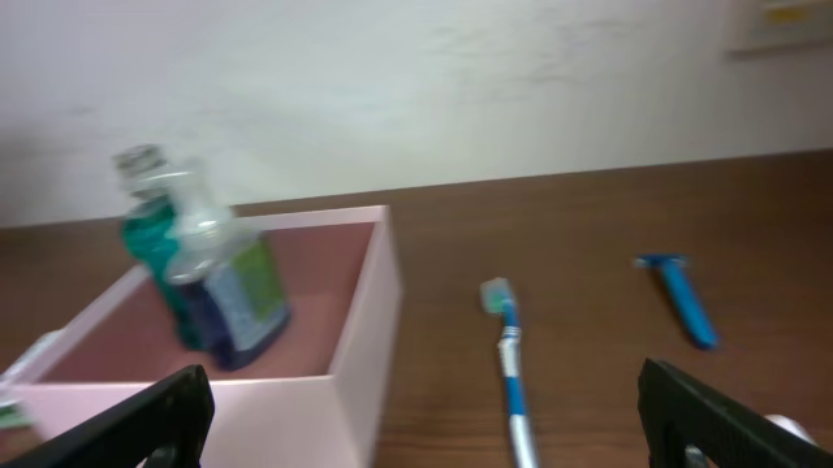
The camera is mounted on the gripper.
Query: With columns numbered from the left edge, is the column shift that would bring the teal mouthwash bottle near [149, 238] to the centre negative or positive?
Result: Positive.
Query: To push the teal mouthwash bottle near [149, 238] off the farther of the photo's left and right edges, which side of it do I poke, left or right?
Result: Left.
